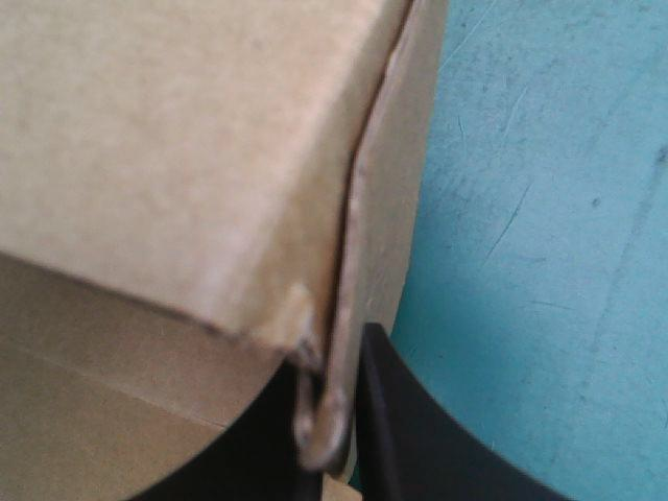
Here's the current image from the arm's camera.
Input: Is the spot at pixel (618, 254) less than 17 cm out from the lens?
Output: no
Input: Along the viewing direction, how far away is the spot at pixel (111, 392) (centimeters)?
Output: It's about 23.2 cm away.
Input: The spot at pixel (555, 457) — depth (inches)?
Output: Somewhere near 9.5 in.
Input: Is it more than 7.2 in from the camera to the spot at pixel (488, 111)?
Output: yes
